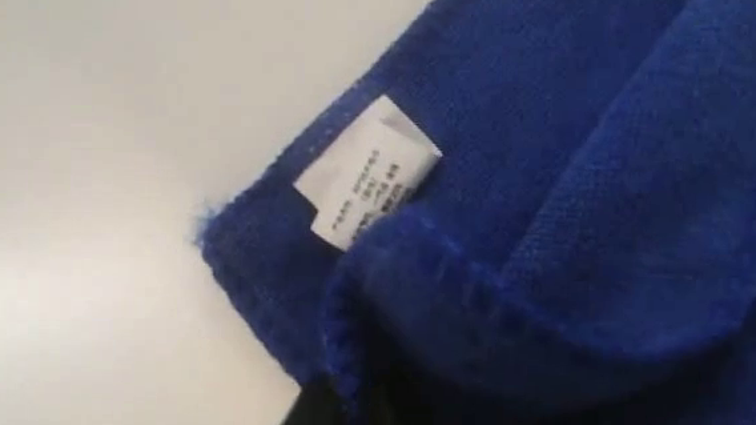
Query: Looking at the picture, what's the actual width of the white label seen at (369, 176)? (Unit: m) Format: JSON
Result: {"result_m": 0.02}
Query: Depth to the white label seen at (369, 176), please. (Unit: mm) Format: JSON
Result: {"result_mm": 130}
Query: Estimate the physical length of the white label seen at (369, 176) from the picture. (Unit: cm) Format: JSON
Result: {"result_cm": 3}
